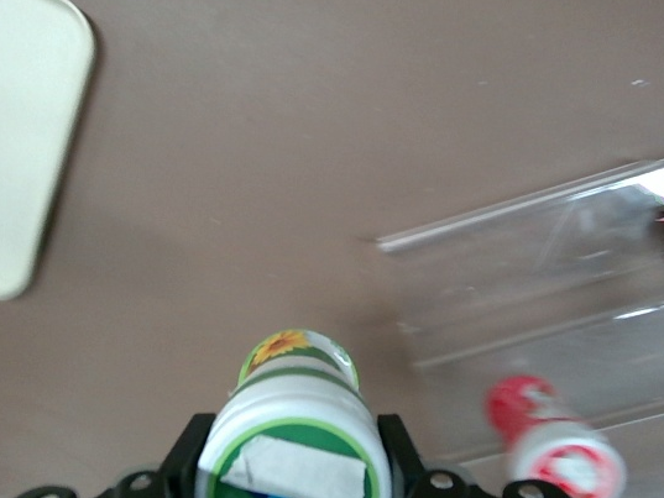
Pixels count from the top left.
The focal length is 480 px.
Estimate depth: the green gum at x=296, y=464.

around 12.3 cm

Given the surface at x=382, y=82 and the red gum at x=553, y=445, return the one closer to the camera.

the red gum at x=553, y=445

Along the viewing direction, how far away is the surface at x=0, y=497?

around 47.5 cm

